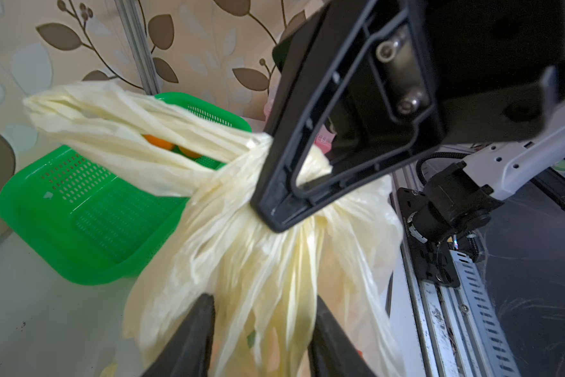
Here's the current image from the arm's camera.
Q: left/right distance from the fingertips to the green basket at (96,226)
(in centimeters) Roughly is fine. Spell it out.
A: Left by thirty centimetres.
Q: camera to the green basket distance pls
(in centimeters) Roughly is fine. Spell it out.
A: Thirty-nine centimetres.
